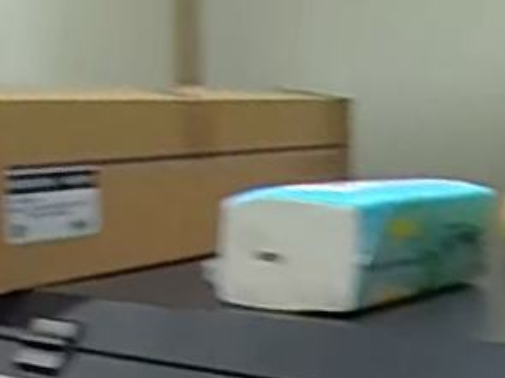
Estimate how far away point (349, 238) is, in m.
0.626
